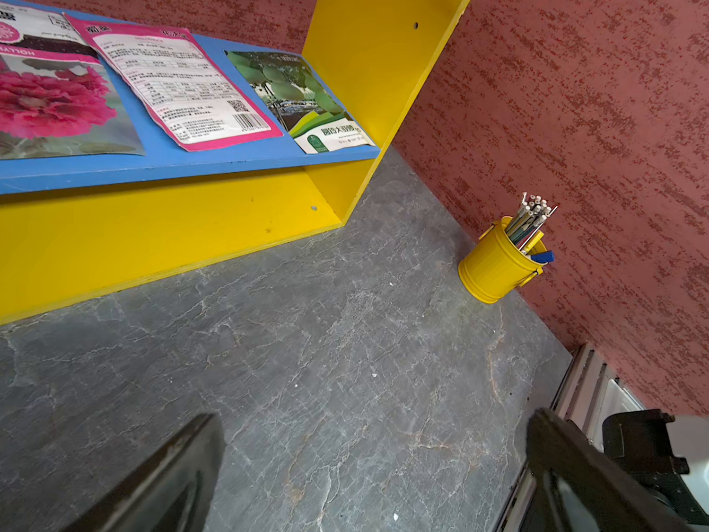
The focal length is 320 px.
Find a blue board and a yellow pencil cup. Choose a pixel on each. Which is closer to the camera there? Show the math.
Blue board: at (6, 175), depth ≈ 18.1 cm
Yellow pencil cup: at (495, 270), depth ≈ 52.0 cm
Depths: 18.1 < 52.0
Closer: blue board
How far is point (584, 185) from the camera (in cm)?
57.4
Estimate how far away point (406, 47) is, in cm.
35.6
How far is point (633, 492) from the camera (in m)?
0.063
